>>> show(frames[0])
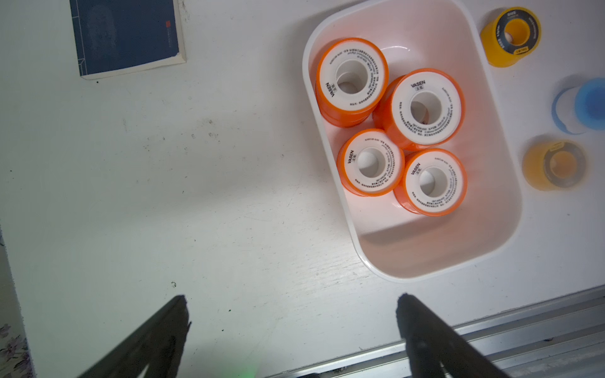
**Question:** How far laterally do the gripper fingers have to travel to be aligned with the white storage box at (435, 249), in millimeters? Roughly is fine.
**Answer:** 145 millimetres right

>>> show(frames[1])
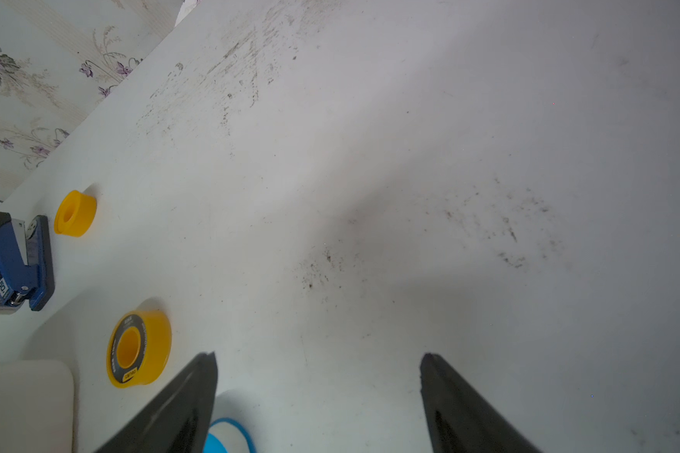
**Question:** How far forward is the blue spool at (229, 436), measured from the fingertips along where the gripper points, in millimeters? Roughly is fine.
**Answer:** 24 millimetres

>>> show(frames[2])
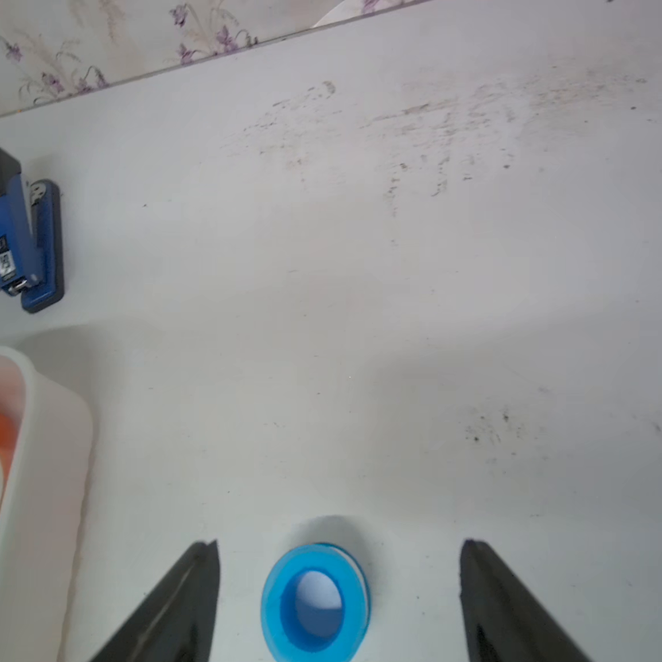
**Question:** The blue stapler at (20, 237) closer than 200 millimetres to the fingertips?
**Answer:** no

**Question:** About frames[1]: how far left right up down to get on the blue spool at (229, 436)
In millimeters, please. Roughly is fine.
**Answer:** 51 millimetres left, 93 millimetres down

